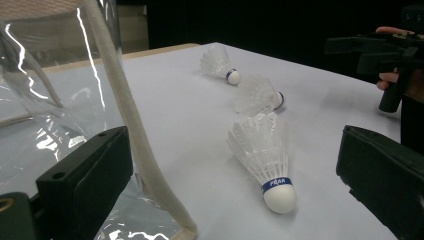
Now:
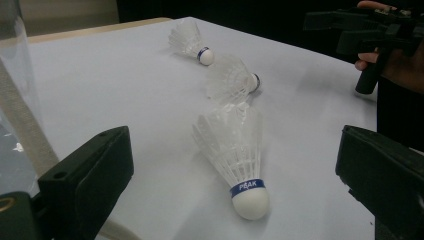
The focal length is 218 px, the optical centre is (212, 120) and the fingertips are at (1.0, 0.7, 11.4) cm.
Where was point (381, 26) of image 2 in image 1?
[399, 49]
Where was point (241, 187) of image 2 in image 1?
[272, 183]
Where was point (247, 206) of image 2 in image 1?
[277, 200]
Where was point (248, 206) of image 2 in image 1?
[278, 200]
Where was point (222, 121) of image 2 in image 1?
[254, 128]
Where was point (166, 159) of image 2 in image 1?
[203, 162]
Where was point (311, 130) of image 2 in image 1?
[334, 143]
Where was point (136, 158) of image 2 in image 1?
[177, 161]
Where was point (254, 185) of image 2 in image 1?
[283, 182]
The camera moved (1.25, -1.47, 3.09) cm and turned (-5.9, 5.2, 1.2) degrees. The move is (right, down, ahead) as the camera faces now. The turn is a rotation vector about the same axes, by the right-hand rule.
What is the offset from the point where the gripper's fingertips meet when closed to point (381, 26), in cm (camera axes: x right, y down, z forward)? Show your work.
Same point in image 1: (399, 49)
Lens distortion: small
With the camera's turn undone = (399, 49) rotated by (5.9, -5.2, -1.2) degrees = (372, 26)
Parallax in x = 372 - 381 = -9 px, too small to triangulate
Depth ~ 25.7 cm
Right of the camera ~ 20.2 cm
Down from the camera ~ -11.2 cm
From the fingertips = (right, down, depth) - fingertips = (20.2, -11.2, 25.7) - (1.0, 0.7, 11.4) = (19.2, -11.9, 14.3) cm
Is that point where the fingertips would close? no
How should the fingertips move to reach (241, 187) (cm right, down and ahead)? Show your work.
Same point in image 1: (272, 183)
Lens distortion: small
With the camera's turn undone = (272, 183) rotated by (5.9, -5.2, -1.2) degrees = (251, 157)
Parallax in y = 157 - 187 = -30 px
Pixels from centre = 157 - 120 = 37 px
Depth = (focal length * move down - pixels from centre * move ahead) / parallax = (218 * (-1.47) - 37 * 3.09) / (-30) = (-320.46 - 114.33) / (-30) = -434.79 / (-30) = 14.5 cm
Right of the camera = (x - centre x) * depth / focal length = (241 - 212) * 14.5 / 218 = 1.9 cm
Down from the camera = (y - centre y) * depth / focal length = (187 - 120) * 14.5 / 218 = 4.5 cm
From the fingertips = (right, down, depth) - fingertips = (1.9, 4.5, 14.5) - (1.0, 0.7, 11.4) = (0.9, 3.8, 3.1) cm
Is that point where the fingertips would close? no
